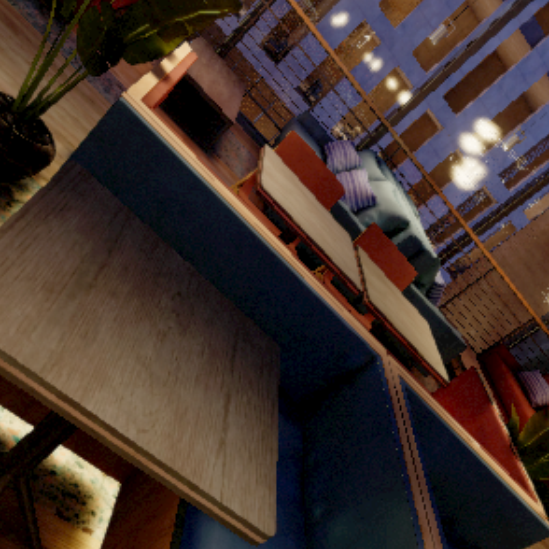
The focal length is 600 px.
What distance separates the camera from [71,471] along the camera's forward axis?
1753 mm

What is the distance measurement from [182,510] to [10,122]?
1.65 meters

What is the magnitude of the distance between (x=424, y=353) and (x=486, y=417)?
0.68 metres

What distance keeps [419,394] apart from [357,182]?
339 centimetres

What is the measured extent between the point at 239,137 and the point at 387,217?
1970 mm

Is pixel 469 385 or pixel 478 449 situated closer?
pixel 478 449

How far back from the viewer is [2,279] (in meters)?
0.92

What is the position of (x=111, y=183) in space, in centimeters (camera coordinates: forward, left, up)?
(184, 47, 24)

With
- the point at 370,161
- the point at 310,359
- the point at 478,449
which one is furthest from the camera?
the point at 370,161

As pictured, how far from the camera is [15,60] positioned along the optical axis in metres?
3.45

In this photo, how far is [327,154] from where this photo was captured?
639 cm

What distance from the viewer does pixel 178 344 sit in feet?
3.83

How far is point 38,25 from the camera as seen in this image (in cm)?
404

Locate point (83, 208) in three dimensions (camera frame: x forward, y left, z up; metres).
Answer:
(1.25, 0.38, 0.12)

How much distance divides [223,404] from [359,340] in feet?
3.25

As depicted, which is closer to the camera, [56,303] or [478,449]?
[56,303]

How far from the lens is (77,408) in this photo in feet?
2.80

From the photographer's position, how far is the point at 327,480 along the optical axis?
1735 millimetres

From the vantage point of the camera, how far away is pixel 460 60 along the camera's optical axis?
25.5 ft

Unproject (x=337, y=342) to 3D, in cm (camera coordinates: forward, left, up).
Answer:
(204, -22, -25)

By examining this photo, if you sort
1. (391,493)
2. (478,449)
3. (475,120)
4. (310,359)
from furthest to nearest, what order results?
1. (475,120)
2. (478,449)
3. (310,359)
4. (391,493)

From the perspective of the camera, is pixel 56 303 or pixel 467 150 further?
pixel 467 150

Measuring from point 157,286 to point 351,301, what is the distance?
4025 mm
